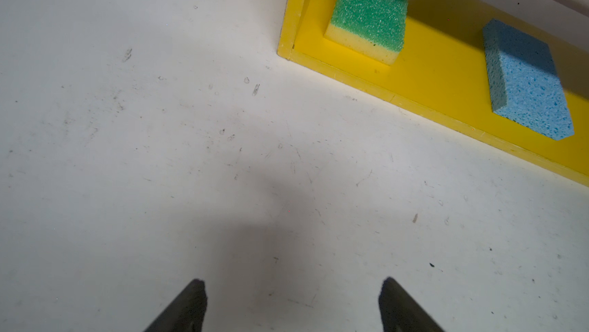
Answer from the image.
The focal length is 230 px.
To aim the TCP right at the green sponge @ x=366, y=25, is that up or down in the image?
=> up
For the next grasp on the green sponge @ x=366, y=25, shift left or shift right?
=> right
Where does the low blue sponge @ x=526, y=90 sit relative to the end effector, in its frame, along all three axes? I need it in centimeters. No need to be exact. Digits only. Count right and down and forward as positive.
=> 23, -4, 17
fingertips to the green sponge @ x=366, y=25, forward component along the tool axis only? I need it in centimeters. No need to be exact. Digits only.
=> 16
